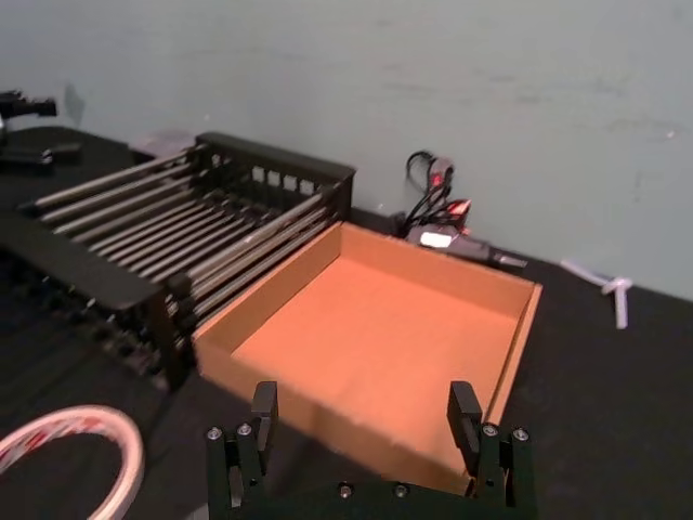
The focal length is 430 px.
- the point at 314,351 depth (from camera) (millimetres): 339
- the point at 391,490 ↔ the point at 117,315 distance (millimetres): 267
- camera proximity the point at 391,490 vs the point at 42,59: point at 391,490
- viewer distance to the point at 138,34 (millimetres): 627
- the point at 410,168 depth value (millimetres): 500
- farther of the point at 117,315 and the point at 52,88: point at 52,88
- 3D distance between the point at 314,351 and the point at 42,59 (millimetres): 822
